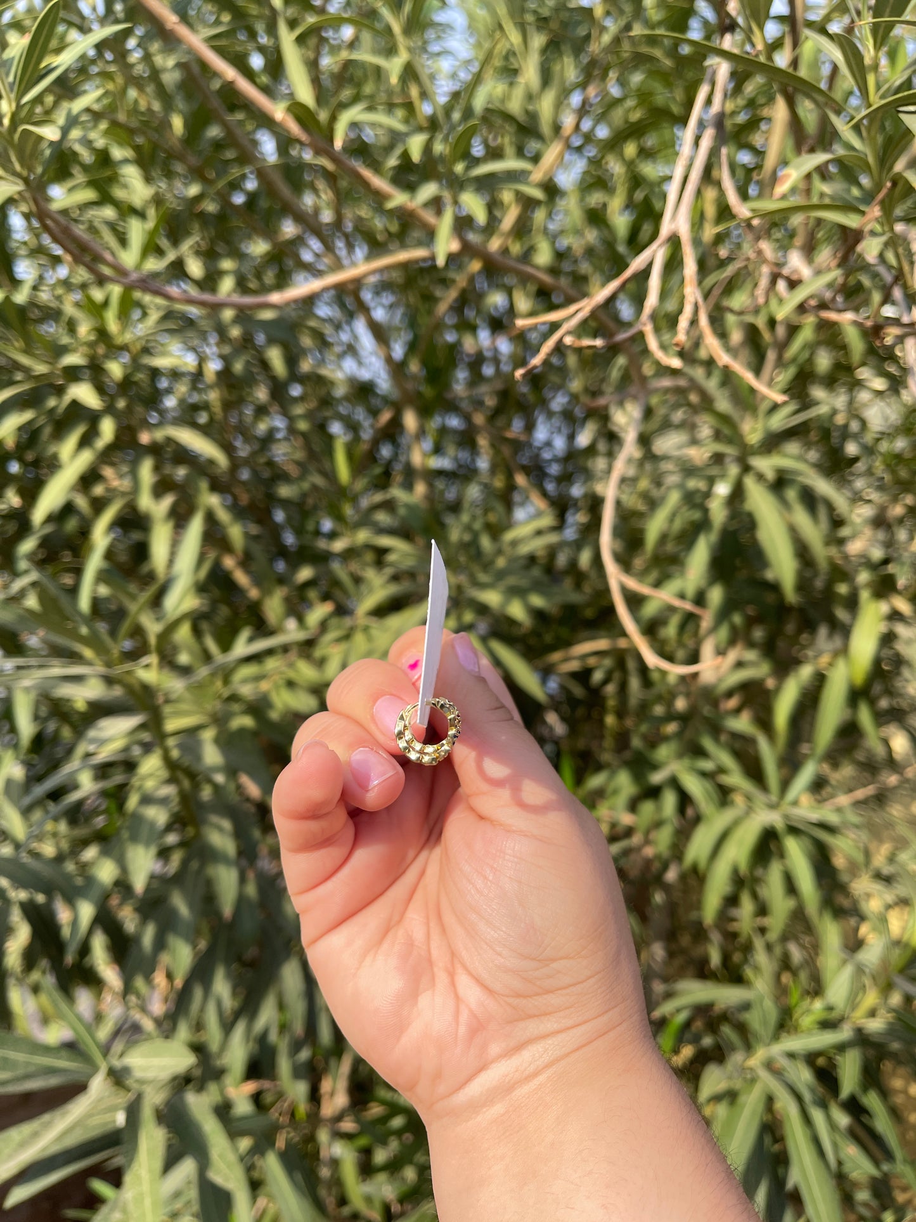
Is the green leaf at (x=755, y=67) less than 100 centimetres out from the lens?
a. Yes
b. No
a
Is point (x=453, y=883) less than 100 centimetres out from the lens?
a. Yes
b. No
a
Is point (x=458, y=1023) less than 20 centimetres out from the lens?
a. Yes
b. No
b
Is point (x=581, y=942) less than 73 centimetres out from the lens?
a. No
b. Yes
b
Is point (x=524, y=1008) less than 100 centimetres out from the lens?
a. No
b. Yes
b
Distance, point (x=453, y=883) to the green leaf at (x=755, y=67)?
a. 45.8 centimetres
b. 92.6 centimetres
a
